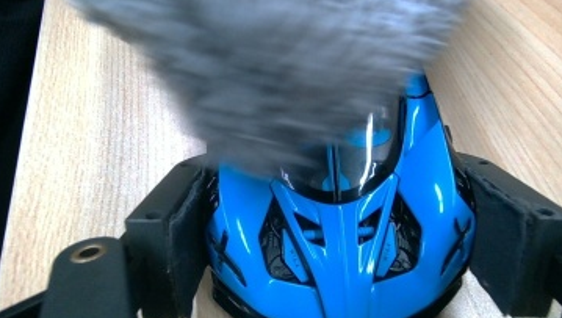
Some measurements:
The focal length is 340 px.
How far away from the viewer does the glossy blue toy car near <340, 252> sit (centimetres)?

Close to 6.8 centimetres.

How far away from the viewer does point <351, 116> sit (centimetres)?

Close to 7.4 centimetres.

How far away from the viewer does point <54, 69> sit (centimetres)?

Close to 14.2 centimetres.

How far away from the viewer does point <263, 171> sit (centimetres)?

Close to 7.5 centimetres.

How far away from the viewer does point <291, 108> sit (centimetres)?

Close to 7.1 centimetres.

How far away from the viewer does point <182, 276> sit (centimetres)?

Close to 6.8 centimetres.

